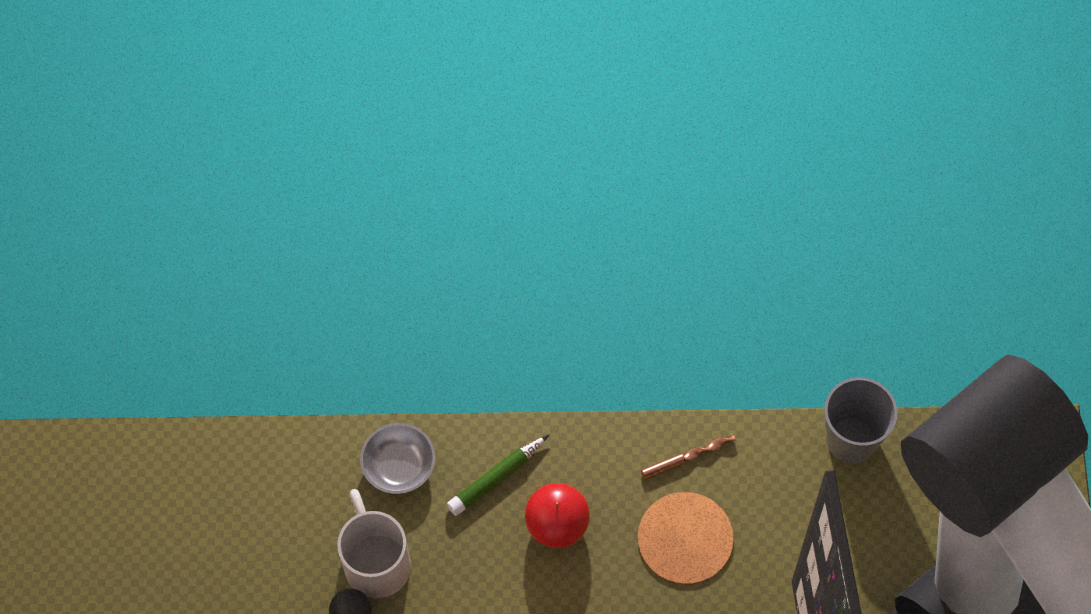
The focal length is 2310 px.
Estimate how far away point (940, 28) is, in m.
3.378
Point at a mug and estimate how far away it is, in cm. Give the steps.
Position in the image: (373, 552)
Edge pixels: (361, 499), (383, 596)
Apparent size = √((383 − 361)² + (596 − 499)²) = 99 px
Real size ≈ 10.1 cm
Depth = focal length × real size ÷ apparent size = 2310 × 10.1 ÷ 99 = 235.7 cm
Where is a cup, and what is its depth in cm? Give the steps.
Position in the image: (858, 418)
Edge pixels: (829, 448), (883, 385)
Apparent size = √((883 − 829)² + (448 − 385)²) = 83 px
Real size ≈ 8.4 cm
Depth = focal length × real size ÷ apparent size = 2310 × 8.4 ÷ 83 = 233.8 cm
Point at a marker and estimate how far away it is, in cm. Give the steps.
Position in the image: (493, 477)
Edge pixels: (451, 510), (548, 435)
Apparent size = √((548 − 451)² + (510 − 435)²) = 123 px
Real size ≈ 13.0 cm
Depth = focal length × real size ÷ apparent size = 2310 × 13.0 ÷ 123 = 244.1 cm
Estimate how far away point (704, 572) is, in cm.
234.6
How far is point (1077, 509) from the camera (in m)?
1.879
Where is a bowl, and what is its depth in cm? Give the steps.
Position in the image: (397, 458)
Edge pixels: (360, 458), (434, 458)
Apparent size = 434 − 360 = 74 px
Real size ≈ 7.6 cm
Depth = focal length × real size ÷ apparent size = 2310 × 7.6 ÷ 74 = 237.2 cm
